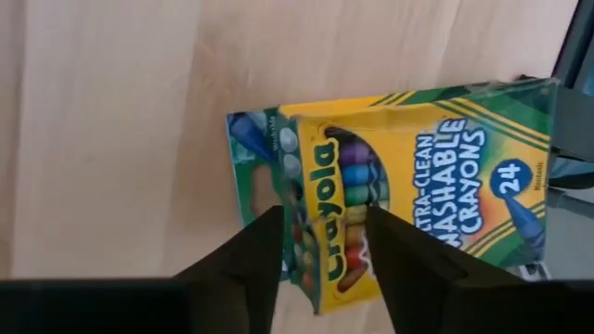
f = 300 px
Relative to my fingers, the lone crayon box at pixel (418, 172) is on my right.
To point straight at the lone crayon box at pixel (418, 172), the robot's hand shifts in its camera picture up.
